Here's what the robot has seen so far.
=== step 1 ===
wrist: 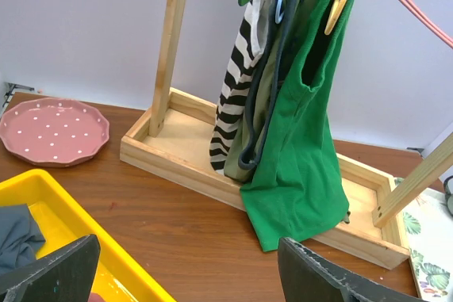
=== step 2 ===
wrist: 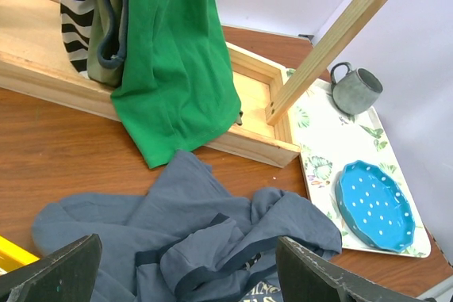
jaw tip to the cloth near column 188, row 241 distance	20.0cm
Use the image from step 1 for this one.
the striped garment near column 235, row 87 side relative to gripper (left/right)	Right
